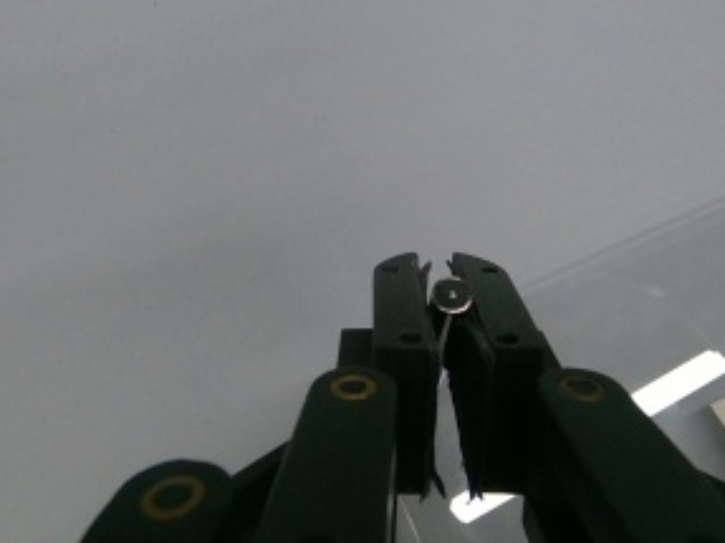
is pixel x=632, y=34 behind the small round-headed pin at x=453, y=299 depth-wise
Write 1 for yes and 0 for no.
Answer: 1
is pixel x=612, y=430 behind pixel x=415, y=286 depth-wise
Write 1 for yes and 0 for no.
Answer: 0
is pixel x=476, y=132 behind pixel x=122, y=369 depth-wise
Write 1 for yes and 0 for no.
Answer: 1
Is the separation between pixel x=660, y=339 and the camera under 0.061 m? Write 1 for yes and 0 for no.
Answer: 0
What distance is pixel x=311, y=248 from the camera at? Reply in plain English.
Answer: The depth of pixel x=311, y=248 is 0.153 m.
Checking: how far is the small round-headed pin at x=453, y=299 from pixel x=311, y=248? Reply in plain English.
Answer: Measured in 3D, the distance from the small round-headed pin at x=453, y=299 to pixel x=311, y=248 is 0.068 m.
Give me the direct distance from pixel x=415, y=286 to pixel x=476, y=132. Reply in plain English.
Answer: Pixel x=415, y=286 and pixel x=476, y=132 are 0.090 m apart.
